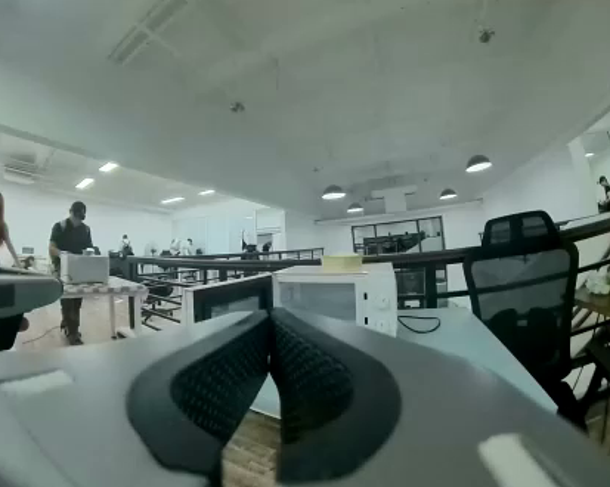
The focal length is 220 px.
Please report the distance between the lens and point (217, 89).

around 265 cm

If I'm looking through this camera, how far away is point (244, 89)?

around 275 cm

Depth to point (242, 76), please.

around 249 cm

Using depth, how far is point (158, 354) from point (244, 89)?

around 364 cm

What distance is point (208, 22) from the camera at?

around 160 cm

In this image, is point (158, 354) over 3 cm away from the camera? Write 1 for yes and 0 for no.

1

